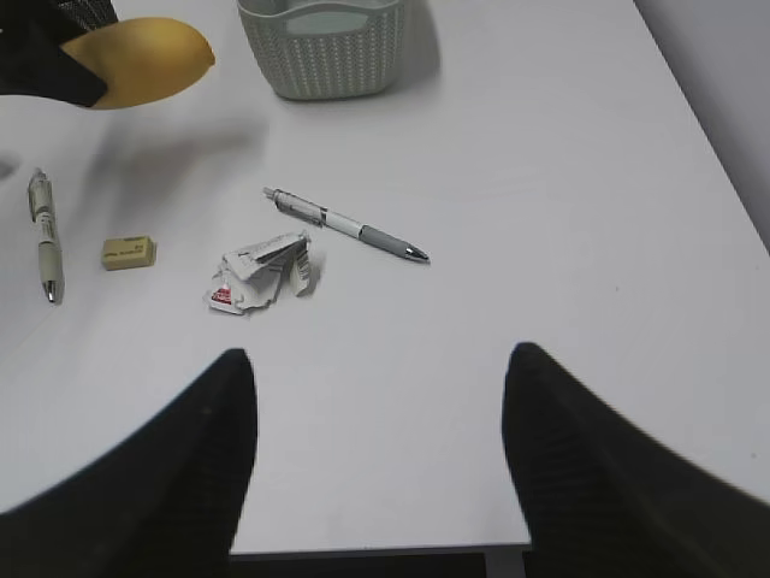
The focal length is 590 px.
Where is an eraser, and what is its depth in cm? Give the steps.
Location: (132, 252)
Opposite edges: (126, 237), (129, 267)
Span in the image = sqrt((129 - 126)^2 + (267 - 237)^2) = 30 px
Actual span ≈ 2.2 cm
Distance = focal length * actual span / span in the image = 590 * 2.2 / 30 = 43.3 cm
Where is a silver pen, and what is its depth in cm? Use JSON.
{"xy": [290, 204], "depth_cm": 45.4}
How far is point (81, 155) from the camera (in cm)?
50.9
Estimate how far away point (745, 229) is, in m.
0.428
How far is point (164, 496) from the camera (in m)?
0.074
